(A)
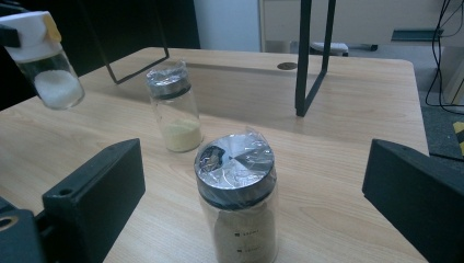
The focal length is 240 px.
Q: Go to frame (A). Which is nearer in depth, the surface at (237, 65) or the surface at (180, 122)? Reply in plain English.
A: I'd say the surface at (180, 122).
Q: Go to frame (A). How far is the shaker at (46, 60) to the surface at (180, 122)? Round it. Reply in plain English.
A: They're about 0.26 m apart.
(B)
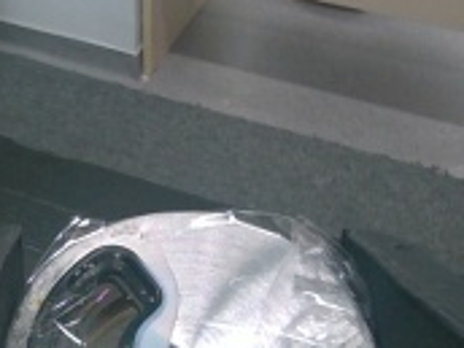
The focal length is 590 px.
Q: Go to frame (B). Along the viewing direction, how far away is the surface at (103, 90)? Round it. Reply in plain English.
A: Maybe 1.82 m.
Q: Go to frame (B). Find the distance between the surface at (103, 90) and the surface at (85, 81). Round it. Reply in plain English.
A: It's about 0.07 m.
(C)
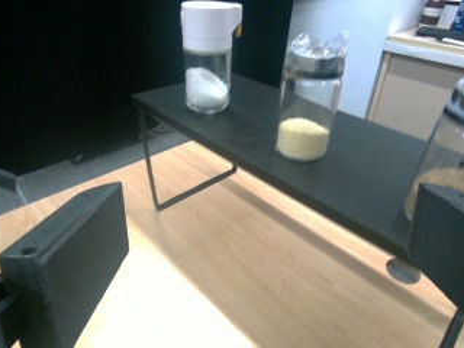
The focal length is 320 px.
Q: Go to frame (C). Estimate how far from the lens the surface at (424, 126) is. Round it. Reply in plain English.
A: About 1.53 m from the camera.
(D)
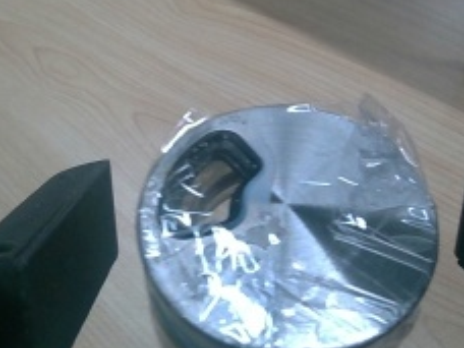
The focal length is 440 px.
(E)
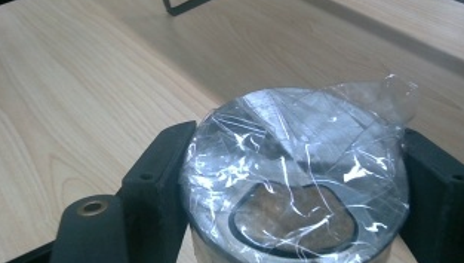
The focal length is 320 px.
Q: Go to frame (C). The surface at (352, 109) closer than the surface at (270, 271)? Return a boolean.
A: false
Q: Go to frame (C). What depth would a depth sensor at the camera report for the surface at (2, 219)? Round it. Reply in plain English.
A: Around 0.60 m.
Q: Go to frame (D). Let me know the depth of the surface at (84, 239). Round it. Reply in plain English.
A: The camera is 0.08 m from the surface at (84, 239).
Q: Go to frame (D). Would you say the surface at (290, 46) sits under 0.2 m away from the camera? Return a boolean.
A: false
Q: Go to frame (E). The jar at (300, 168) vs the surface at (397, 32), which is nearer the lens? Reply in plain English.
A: The nearer one is the jar at (300, 168).
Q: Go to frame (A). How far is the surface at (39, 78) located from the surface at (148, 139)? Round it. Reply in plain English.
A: I get 0.20 m.
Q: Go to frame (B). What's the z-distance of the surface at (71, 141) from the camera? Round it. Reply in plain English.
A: The depth is 1.64 m.
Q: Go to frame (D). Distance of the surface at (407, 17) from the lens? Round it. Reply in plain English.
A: About 0.36 m.
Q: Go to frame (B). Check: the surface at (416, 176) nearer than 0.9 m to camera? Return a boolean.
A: false
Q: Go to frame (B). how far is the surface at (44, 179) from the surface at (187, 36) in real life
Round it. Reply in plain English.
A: It's about 1.81 m.
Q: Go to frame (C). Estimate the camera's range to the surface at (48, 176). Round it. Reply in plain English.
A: The surface at (48, 176) sits about 1.73 m away.
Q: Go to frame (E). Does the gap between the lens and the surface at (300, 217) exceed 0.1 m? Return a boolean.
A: false
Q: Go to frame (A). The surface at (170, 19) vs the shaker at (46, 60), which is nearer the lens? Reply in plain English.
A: The shaker at (46, 60).
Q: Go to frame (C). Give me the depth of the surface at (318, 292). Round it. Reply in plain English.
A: I'd estimate 0.49 m.
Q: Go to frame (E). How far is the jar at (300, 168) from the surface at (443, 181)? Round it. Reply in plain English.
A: They're about 0.03 m apart.
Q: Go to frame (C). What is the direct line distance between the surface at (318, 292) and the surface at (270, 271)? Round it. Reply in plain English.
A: 0.08 m
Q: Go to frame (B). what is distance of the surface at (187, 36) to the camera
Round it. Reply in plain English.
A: It's about 2.05 m away.
